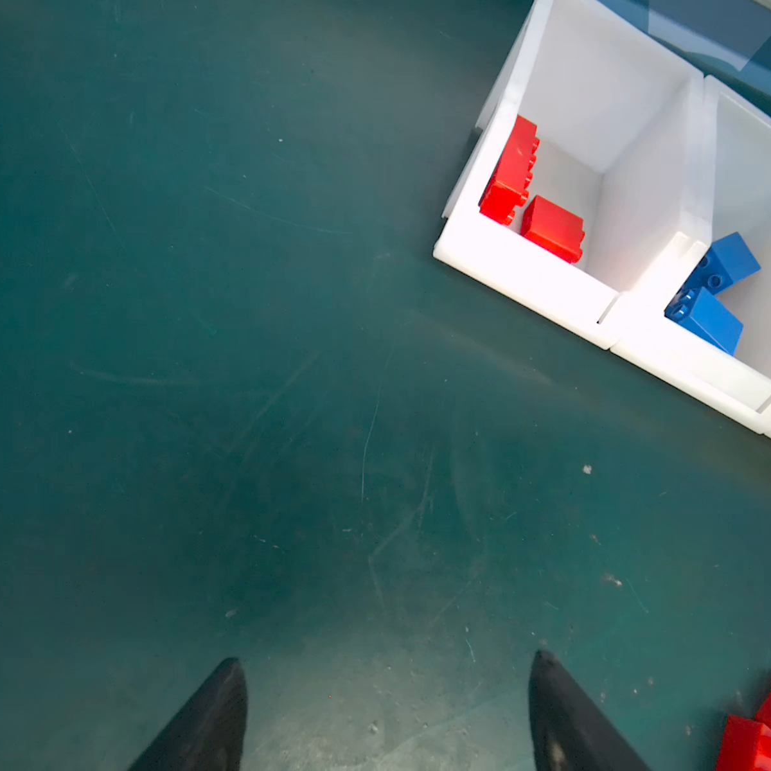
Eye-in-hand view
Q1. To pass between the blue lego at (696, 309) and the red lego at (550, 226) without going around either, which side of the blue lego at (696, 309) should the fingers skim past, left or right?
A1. Left.

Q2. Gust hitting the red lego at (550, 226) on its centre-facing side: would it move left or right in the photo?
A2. Right.

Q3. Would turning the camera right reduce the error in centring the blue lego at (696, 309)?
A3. Yes.

